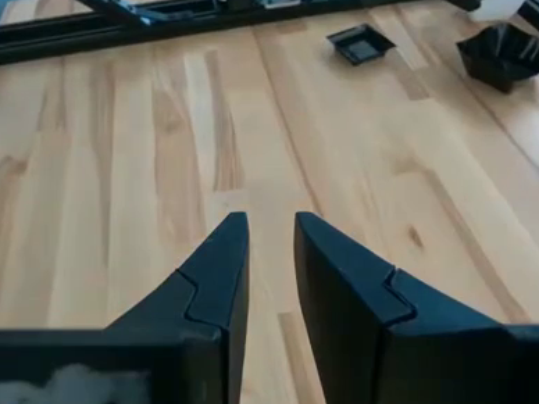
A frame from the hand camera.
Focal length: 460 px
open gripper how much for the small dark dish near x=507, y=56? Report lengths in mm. 82 mm
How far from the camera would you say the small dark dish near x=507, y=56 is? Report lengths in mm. 517 mm
